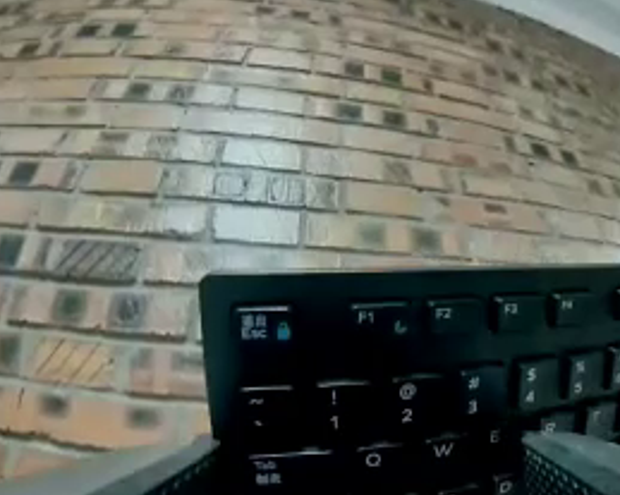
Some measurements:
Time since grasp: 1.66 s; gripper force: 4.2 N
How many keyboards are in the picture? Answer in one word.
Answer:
One
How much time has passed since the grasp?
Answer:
1.66 s have passed since the grasp.
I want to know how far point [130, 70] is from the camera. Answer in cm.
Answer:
58.4
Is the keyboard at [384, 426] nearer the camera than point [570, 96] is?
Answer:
yep
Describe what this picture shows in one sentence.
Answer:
A black computer keyboard is held up close to the camera in front of a surface with a tan brick pattern.
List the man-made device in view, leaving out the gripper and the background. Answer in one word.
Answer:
Keyboard
